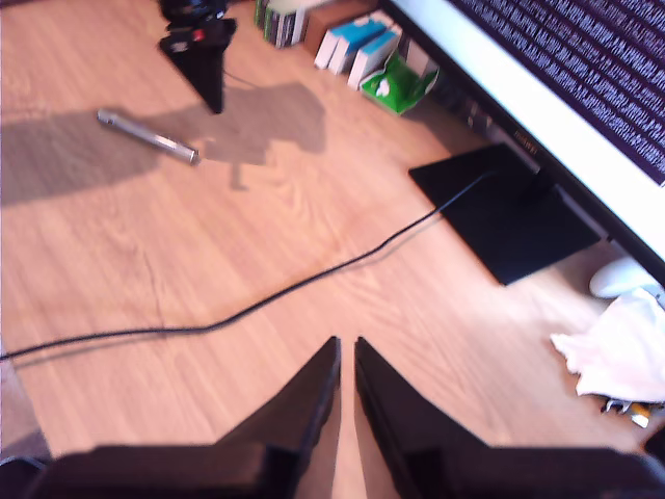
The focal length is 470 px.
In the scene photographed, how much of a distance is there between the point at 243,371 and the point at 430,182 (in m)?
0.328

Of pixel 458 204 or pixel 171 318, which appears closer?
pixel 171 318

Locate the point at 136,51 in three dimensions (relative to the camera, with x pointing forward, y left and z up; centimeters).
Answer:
(60.4, 25.6, 25.2)

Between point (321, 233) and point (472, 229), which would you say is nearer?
point (321, 233)

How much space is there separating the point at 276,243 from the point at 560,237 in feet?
1.143

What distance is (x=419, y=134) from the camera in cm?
64.9

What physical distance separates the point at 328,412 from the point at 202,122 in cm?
51.6

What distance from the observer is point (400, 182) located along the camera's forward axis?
578 mm

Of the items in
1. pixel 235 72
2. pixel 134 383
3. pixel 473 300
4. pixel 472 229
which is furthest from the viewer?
pixel 235 72

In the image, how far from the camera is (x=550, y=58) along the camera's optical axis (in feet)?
1.452

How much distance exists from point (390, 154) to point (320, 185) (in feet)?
0.391

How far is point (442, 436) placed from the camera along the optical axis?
8.1 cm

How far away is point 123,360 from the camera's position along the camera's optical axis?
1.217 feet

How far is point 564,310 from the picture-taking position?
0.517 meters

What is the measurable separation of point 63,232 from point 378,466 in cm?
42.3

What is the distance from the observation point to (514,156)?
66.0 centimetres

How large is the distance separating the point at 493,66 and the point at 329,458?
0.482 metres

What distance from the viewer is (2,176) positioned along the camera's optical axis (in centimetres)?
44.4

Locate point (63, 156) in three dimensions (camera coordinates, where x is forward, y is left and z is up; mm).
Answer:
(476, 275, 93)

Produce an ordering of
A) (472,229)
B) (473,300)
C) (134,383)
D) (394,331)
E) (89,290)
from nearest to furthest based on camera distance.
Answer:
(134,383), (89,290), (394,331), (473,300), (472,229)

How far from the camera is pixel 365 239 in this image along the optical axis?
0.509 m

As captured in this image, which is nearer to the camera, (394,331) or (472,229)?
(394,331)

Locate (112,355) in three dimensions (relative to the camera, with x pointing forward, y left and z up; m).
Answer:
(0.371, 0.176, -0.083)
